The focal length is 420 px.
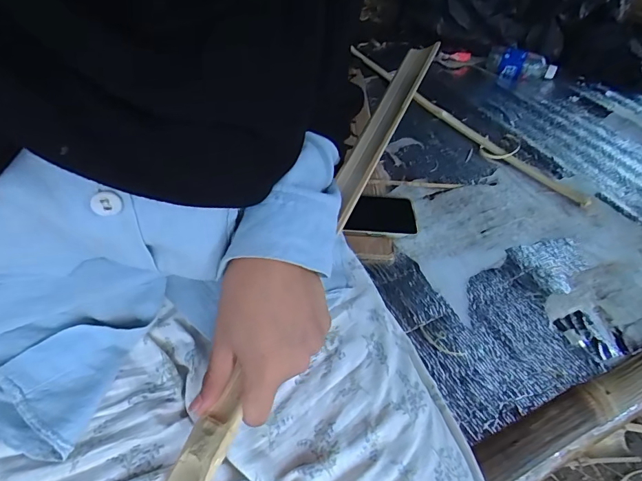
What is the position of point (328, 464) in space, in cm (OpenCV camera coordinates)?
(0.5, 16.1, 30.1)

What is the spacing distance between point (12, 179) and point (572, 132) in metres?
0.93

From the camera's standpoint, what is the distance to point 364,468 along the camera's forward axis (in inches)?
12.12

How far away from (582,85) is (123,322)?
3.627ft

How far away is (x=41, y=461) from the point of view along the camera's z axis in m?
0.27

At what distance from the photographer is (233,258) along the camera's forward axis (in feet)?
0.92

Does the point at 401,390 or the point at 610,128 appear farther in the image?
the point at 610,128

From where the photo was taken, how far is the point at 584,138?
81.6 cm

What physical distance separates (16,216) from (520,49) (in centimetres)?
107.8

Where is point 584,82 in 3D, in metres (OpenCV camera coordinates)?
(0.624, -0.375, 0.994)

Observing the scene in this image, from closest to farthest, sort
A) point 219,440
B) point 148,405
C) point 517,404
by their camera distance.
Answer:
point 219,440, point 148,405, point 517,404

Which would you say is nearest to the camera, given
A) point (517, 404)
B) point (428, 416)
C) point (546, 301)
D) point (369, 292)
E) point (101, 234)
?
point (101, 234)

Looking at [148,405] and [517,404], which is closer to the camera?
[148,405]

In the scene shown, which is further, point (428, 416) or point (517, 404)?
point (517, 404)

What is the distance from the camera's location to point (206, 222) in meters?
0.26

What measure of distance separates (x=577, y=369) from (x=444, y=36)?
0.88 metres

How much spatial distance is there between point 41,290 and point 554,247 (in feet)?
2.10

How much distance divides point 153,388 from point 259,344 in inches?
4.41

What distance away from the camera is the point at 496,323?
0.54m

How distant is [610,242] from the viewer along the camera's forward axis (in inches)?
25.27

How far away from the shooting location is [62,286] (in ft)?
0.94

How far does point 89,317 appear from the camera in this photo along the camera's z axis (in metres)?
0.30

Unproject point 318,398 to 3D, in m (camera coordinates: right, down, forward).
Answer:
(-0.002, 0.125, 0.332)
